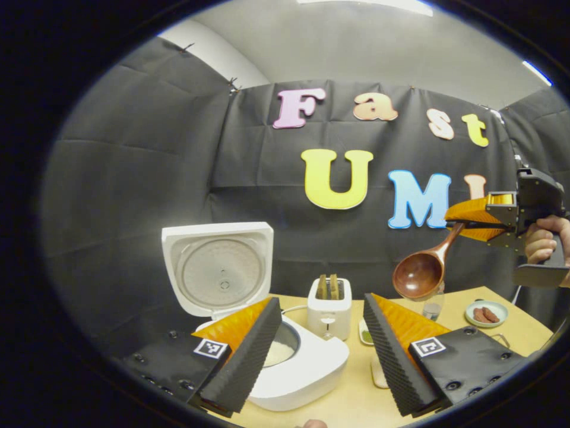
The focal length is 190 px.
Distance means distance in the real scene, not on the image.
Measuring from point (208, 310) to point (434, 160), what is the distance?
1.189 meters

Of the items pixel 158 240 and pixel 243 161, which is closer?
pixel 158 240

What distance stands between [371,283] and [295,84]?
4.548 feet

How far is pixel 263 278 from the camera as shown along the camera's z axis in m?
0.478

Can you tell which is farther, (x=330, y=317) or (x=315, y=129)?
(x=315, y=129)

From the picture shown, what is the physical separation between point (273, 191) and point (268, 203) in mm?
68

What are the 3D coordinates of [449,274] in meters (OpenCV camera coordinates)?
(0.833, 0.368, 0.653)

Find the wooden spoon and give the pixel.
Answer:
(421, 274)

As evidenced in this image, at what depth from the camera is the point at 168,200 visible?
2.505 ft

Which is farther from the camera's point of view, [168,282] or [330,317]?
[168,282]

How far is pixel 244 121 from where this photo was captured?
994 millimetres

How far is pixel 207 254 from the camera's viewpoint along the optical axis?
36.3 cm

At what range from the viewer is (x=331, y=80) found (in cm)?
88.0

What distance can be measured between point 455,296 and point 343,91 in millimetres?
1412

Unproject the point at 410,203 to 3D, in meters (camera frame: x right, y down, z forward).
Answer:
(0.599, -0.063, 0.766)

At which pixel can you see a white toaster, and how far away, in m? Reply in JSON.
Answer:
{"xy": [329, 308], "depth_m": 0.462}

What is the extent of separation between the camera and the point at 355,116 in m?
0.845

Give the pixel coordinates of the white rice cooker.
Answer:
(301,368)

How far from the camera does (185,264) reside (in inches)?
13.19

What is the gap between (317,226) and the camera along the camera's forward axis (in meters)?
0.888
